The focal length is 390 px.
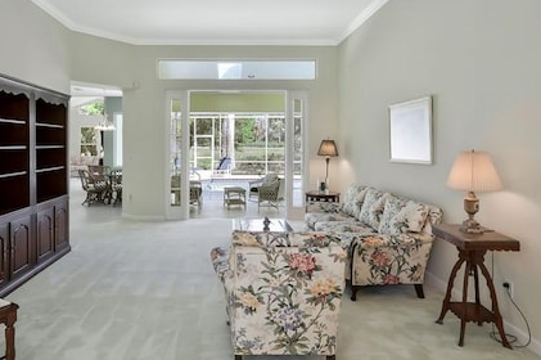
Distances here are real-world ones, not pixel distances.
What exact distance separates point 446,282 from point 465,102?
1.73m

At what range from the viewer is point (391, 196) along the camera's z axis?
4.70 m

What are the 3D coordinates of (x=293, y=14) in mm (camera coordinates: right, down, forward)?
(335, -2494, 5682)

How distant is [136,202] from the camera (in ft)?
23.5

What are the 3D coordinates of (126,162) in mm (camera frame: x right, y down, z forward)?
(-2758, -336, 7088)

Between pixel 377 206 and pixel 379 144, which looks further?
pixel 379 144

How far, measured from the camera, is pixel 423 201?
14.4ft

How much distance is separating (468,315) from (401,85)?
274 cm

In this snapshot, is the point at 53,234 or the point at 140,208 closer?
the point at 53,234

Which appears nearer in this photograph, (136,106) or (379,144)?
(379,144)

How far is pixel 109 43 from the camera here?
6.49m

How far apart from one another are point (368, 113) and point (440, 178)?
6.94ft

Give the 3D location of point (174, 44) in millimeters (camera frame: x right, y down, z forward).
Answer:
(-1832, -2571, 6944)

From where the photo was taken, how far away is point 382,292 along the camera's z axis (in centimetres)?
409

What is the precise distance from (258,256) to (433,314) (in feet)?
6.71

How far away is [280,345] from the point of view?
253 cm

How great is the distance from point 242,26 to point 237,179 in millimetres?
6841

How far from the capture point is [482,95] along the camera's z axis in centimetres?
342

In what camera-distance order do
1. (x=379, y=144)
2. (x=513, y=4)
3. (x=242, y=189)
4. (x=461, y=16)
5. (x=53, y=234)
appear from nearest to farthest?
(x=513, y=4) → (x=461, y=16) → (x=53, y=234) → (x=379, y=144) → (x=242, y=189)

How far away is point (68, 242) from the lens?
203 inches

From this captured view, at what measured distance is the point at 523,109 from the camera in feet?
9.83

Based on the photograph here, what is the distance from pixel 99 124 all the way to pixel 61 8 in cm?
914

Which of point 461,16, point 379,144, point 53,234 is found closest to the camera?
point 461,16
